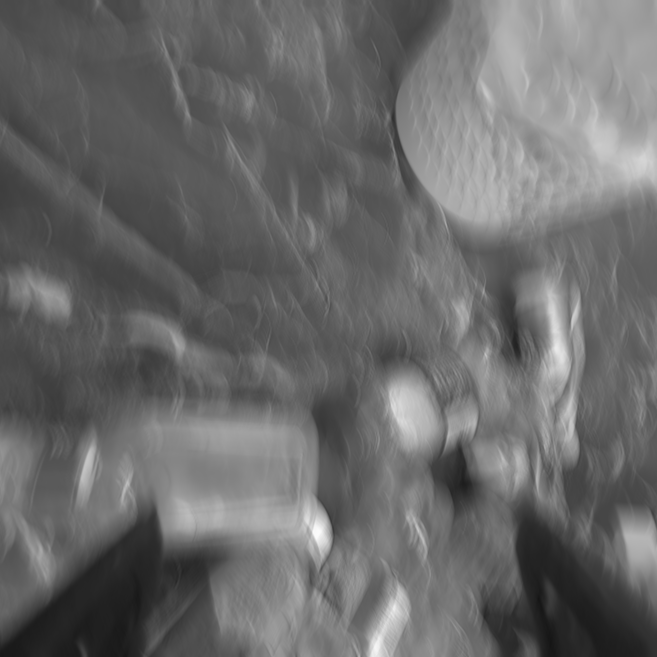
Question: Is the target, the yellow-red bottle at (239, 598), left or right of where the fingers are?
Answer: Left, as far as I can tell.

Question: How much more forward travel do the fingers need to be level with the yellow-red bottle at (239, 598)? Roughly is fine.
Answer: Approximately 57 millimeters.

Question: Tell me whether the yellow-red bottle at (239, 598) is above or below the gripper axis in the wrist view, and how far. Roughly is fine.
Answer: Shift 125 millimeters down to line up.

